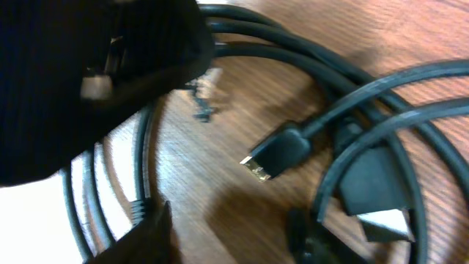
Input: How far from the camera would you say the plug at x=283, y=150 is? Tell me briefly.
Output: Looking through the camera, the plug at x=283, y=150 is about 9.2 cm away.
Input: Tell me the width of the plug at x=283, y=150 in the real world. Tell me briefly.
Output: The plug at x=283, y=150 measures 1.4 cm across.
